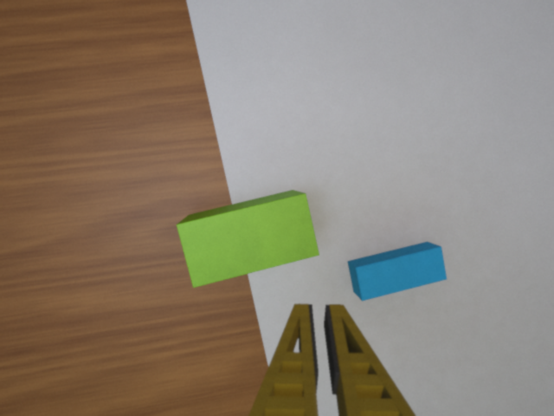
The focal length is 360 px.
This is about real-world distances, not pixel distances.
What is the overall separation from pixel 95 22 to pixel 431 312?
1.160 feet

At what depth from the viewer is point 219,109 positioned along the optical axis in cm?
27.6

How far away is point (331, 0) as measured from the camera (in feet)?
0.91

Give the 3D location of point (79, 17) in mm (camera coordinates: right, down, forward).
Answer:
(-144, -138, 261)

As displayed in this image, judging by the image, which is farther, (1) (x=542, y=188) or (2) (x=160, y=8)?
(1) (x=542, y=188)

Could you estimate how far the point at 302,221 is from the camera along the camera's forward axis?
0.763 ft

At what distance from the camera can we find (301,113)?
0.929 feet

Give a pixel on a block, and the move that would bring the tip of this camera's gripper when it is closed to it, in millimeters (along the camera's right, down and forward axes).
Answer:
[248, 237], offset (-29, -9, 137)

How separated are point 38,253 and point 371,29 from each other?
0.31 m

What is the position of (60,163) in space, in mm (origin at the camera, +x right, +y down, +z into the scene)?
(-163, -33, 269)

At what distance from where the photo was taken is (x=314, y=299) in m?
0.30

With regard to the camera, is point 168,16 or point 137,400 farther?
point 137,400

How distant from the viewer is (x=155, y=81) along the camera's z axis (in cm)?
27.1

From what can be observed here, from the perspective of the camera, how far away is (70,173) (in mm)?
270

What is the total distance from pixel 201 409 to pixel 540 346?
0.31 metres

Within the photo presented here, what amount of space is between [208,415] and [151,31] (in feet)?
1.01

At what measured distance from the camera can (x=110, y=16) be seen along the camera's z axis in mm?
263

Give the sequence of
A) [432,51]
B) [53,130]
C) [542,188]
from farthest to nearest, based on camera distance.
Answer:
1. [542,188]
2. [432,51]
3. [53,130]
